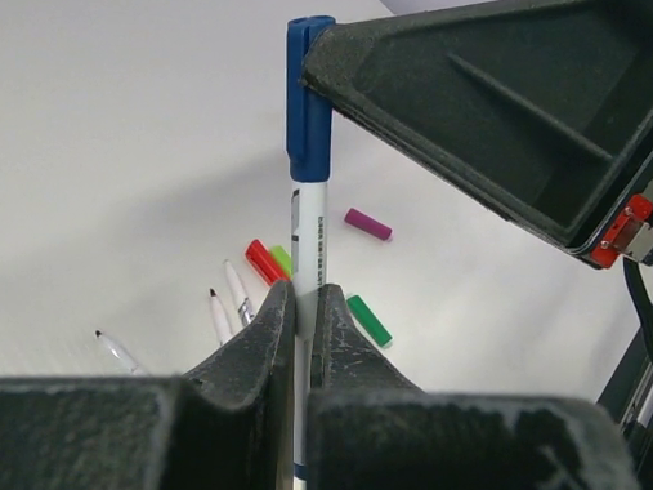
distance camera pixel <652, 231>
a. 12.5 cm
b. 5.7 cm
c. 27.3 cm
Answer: a.
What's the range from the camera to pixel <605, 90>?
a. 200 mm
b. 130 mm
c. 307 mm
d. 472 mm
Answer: b.
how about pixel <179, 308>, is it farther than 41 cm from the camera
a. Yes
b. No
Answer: b.
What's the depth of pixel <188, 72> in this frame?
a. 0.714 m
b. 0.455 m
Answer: b.
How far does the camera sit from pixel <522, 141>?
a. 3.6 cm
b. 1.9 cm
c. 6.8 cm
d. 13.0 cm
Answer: d.
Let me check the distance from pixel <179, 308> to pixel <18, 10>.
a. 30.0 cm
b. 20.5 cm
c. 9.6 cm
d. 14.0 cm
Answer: a.
